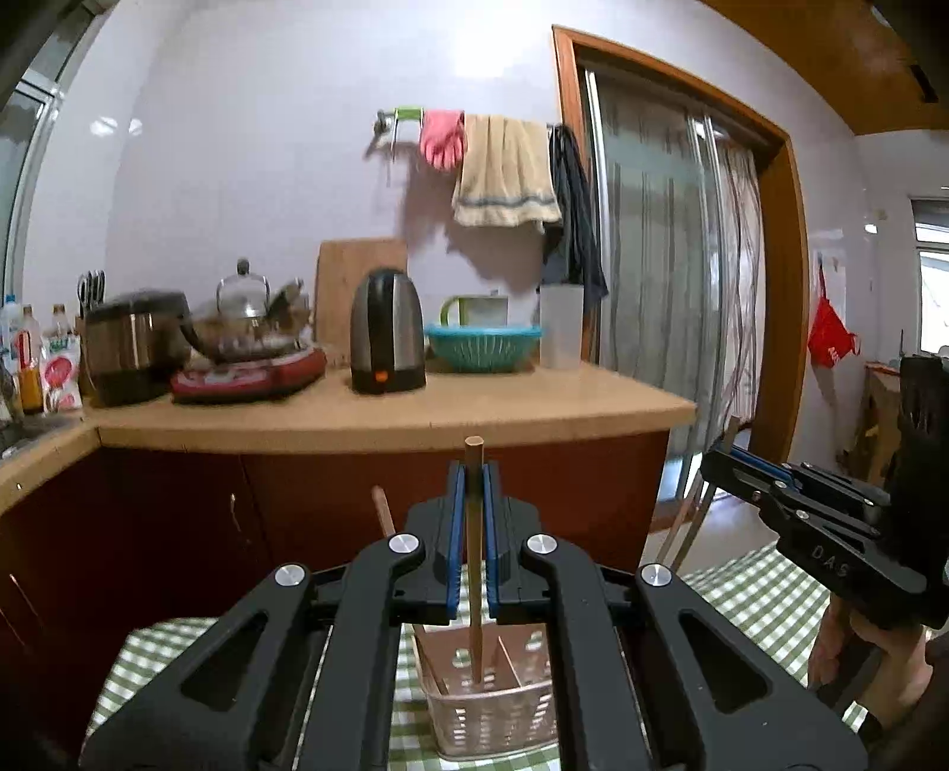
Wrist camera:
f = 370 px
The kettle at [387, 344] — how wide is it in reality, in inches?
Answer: roughly 5.3 inches
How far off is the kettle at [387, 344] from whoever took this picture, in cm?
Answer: Somewhere near 62.4 centimetres.
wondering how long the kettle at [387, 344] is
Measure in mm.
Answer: I'd put the kettle at [387, 344] at 218 millimetres.
